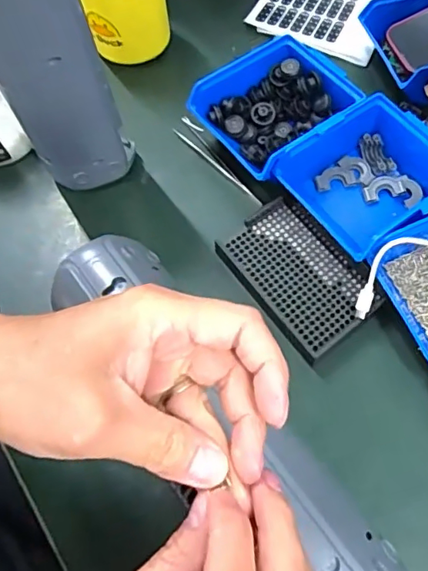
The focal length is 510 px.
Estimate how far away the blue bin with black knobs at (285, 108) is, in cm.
50.9
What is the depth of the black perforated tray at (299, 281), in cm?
44.5
